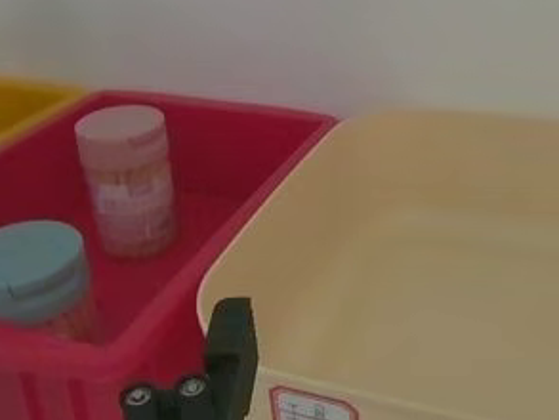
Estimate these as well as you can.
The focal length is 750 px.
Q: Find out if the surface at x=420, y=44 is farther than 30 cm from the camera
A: yes
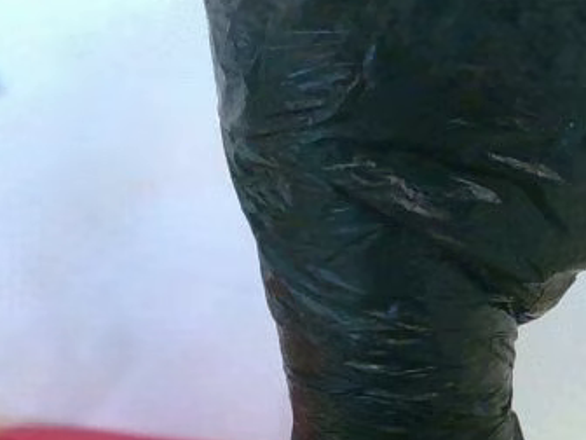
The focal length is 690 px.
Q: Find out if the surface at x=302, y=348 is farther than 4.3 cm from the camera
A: yes
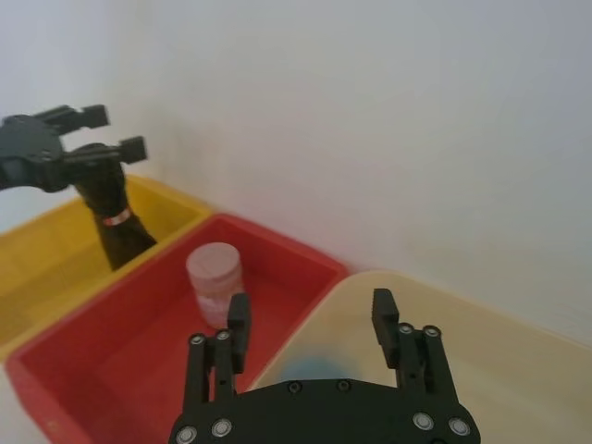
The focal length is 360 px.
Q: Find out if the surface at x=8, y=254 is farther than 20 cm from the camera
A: yes
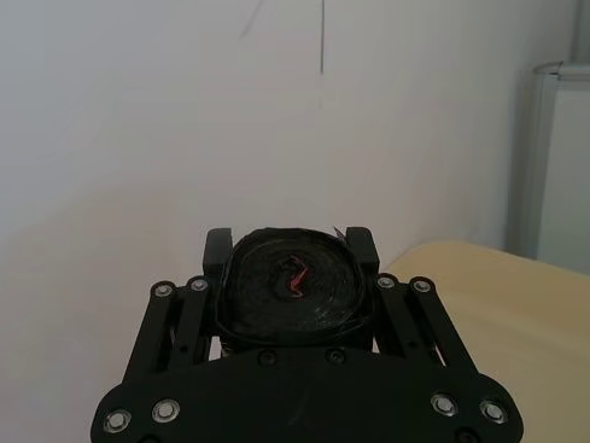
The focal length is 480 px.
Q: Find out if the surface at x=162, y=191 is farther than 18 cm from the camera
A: yes
